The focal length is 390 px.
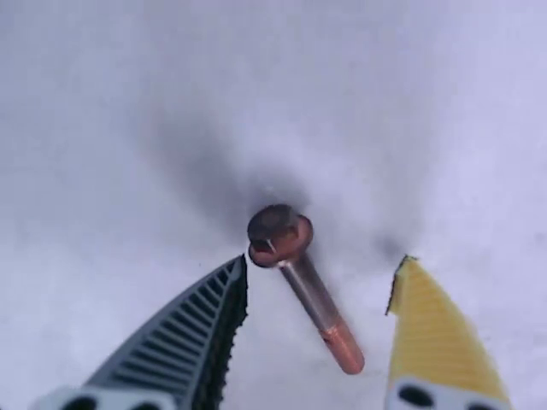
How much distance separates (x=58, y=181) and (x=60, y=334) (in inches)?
2.92

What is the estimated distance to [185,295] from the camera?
0.10 metres

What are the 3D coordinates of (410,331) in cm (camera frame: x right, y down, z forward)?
(3.2, 2.9, 9.2)

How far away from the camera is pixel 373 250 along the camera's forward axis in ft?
0.42

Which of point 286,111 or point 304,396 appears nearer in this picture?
point 286,111

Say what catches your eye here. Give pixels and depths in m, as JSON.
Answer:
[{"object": "copper bolt", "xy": [305, 284], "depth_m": 0.122}]

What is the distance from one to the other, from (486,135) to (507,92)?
12 millimetres

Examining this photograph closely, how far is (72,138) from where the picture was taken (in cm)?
12.2

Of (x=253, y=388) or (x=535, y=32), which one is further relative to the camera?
(x=253, y=388)

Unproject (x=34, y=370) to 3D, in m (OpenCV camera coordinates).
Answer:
(-0.111, 0.075, 0.178)

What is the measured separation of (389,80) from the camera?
10.4 centimetres

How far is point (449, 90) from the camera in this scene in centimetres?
10.4

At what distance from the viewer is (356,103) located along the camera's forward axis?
10.8 cm

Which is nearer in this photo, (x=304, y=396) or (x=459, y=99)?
(x=459, y=99)

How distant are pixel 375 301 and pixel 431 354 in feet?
0.18

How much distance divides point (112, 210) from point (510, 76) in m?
0.13

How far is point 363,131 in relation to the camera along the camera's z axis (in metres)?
0.11

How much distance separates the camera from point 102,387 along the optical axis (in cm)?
7.5
